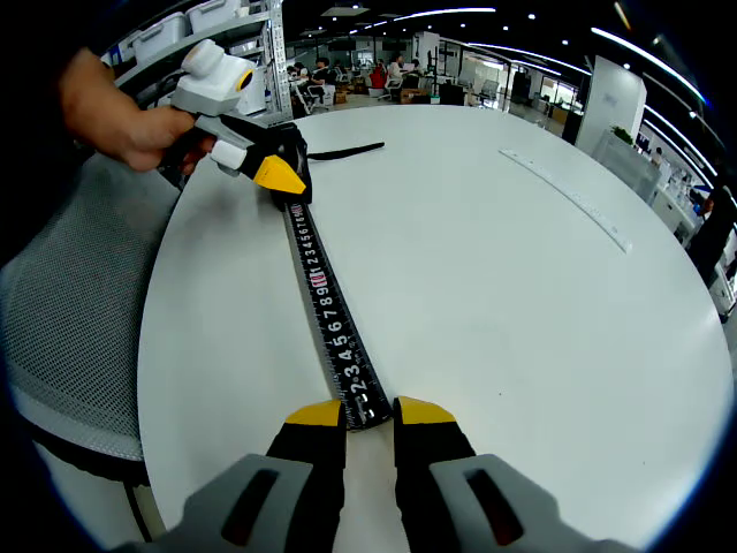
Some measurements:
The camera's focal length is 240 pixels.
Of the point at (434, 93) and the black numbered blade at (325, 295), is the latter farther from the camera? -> Nope
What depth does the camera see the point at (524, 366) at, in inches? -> About 5 inches from the camera.
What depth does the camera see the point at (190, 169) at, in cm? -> I'd estimate 20 centimeters.
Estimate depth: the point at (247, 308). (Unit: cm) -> Roughly 17 centimeters from the viewpoint.
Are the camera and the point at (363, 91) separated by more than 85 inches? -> Yep
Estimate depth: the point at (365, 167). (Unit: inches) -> Around 12 inches.
